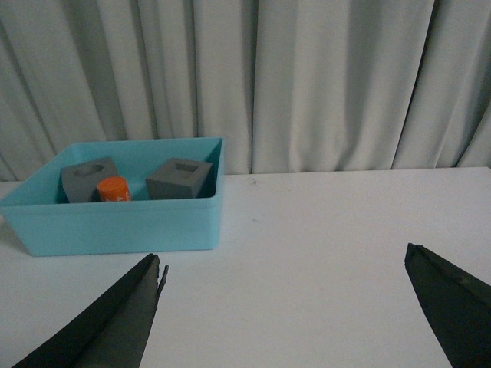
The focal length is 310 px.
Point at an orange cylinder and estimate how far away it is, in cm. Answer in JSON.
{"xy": [113, 188], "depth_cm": 49.4}
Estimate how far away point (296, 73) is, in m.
0.576
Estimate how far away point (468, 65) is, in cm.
56.0
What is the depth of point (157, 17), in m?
0.517
